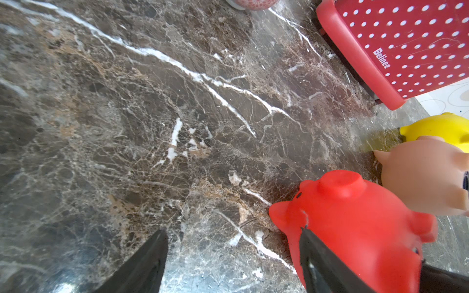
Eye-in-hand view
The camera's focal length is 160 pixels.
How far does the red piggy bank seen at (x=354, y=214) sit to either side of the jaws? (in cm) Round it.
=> 9 to the right
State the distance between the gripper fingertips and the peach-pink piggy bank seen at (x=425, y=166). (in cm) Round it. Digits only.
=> 33
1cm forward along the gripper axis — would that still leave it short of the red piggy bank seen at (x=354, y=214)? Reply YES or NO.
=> YES
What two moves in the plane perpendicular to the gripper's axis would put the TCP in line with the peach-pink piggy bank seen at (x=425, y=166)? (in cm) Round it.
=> 29 to the right and 5 down
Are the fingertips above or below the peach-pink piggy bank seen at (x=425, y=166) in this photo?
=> below
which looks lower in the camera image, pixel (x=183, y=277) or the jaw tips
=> pixel (x=183, y=277)
